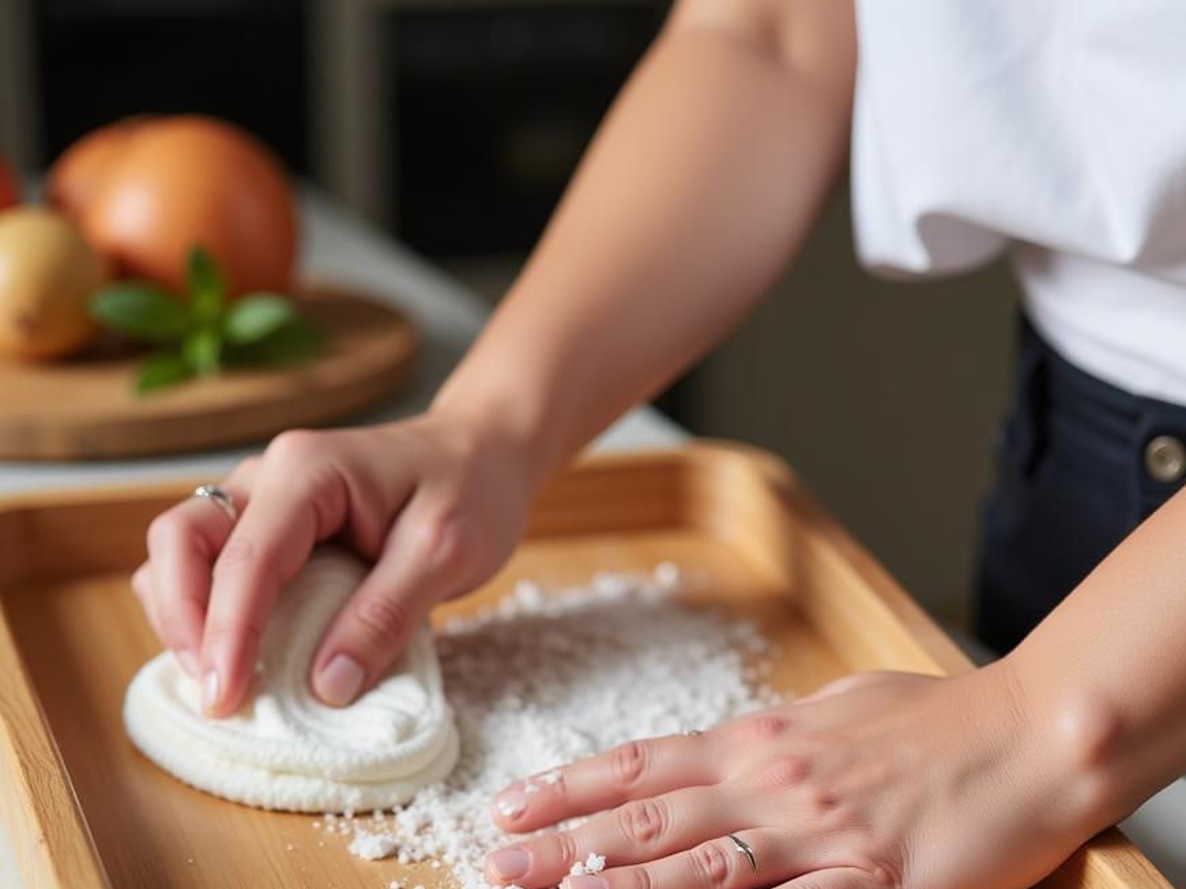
width of the white cleaning cloth at (297, 720) (cm) = 10.0
